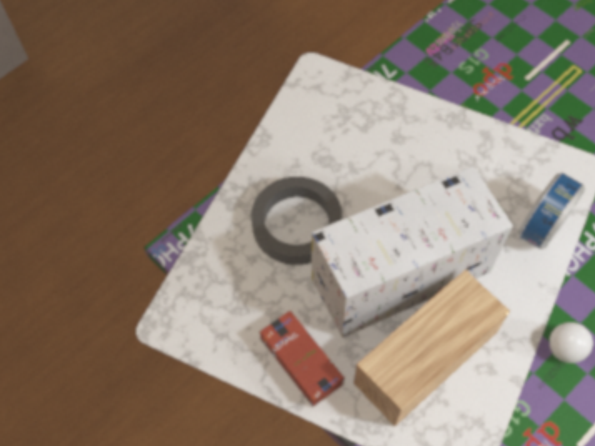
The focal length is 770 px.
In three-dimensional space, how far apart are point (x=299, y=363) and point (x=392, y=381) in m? 0.11m
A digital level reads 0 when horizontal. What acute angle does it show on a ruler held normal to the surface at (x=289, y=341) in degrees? 90°
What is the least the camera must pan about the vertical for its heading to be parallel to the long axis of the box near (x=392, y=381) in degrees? 50°
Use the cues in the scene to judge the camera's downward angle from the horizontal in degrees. 61°
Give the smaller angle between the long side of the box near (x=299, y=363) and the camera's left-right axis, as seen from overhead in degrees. 53°
